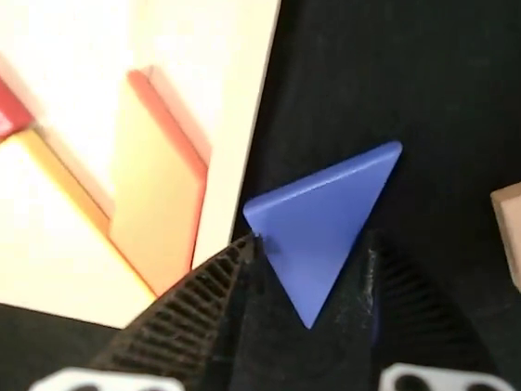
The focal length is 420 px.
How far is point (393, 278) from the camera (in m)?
0.10
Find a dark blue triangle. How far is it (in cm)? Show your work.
Pixel: (309, 221)
Endpoints: (270, 192), (356, 236)
Apparent size = √((356 − 270)² + (236 − 192)²) = 97 px
Actual size ≈ 2.9 cm
Distance from the camera = focal length × actual size / apparent size = 420 × 2.9 / 97 = 12.6 cm
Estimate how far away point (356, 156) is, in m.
0.12
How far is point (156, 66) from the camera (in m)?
0.11
